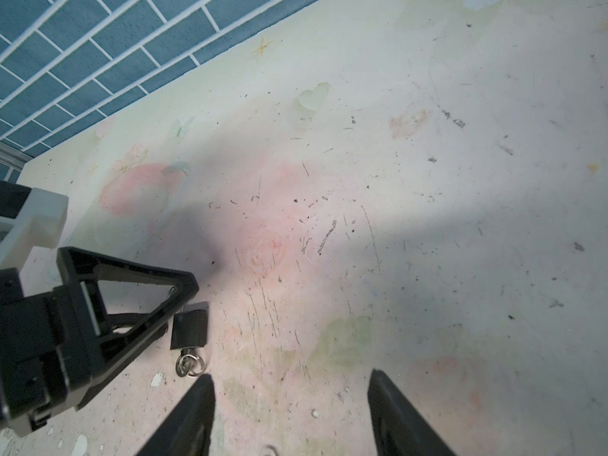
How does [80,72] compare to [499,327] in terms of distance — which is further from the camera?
[80,72]

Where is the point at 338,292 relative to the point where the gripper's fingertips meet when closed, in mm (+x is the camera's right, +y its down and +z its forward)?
(31, -11, 91)

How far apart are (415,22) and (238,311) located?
0.960 feet

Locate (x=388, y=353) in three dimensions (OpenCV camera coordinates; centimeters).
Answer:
(5.1, 7.2, 15.7)

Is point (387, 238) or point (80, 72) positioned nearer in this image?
point (387, 238)

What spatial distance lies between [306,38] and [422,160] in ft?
0.708

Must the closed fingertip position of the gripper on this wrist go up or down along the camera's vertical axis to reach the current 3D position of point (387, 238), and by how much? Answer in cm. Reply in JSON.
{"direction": "up", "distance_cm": 4.7}

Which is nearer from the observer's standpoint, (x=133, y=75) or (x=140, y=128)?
(x=140, y=128)

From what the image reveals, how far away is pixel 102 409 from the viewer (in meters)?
0.221

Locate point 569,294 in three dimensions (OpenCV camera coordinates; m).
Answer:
(0.135, 0.032, 0.139)

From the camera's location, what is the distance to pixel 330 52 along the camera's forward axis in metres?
0.283

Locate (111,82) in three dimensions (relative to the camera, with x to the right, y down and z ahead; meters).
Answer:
(-0.349, -0.245, 0.452)

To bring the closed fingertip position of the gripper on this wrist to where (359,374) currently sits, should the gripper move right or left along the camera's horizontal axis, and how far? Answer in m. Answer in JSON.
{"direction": "right", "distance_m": 0.041}

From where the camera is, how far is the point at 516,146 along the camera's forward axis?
0.581ft

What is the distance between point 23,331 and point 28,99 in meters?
0.613

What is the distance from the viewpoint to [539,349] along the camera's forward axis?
13.5 cm

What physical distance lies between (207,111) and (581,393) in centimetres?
39.5

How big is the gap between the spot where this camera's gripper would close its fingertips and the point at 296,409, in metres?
0.092

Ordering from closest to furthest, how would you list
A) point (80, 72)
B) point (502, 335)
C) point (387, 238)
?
point (502, 335), point (387, 238), point (80, 72)

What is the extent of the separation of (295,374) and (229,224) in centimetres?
14.0

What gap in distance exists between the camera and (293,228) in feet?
0.712

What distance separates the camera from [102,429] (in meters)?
0.213

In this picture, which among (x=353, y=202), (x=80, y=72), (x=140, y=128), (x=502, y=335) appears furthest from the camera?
(x=80, y=72)

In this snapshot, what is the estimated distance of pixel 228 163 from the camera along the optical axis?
28.0 centimetres

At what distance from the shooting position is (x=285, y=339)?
7.22 inches

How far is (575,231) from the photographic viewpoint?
149 millimetres

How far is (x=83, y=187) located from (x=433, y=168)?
0.504 m
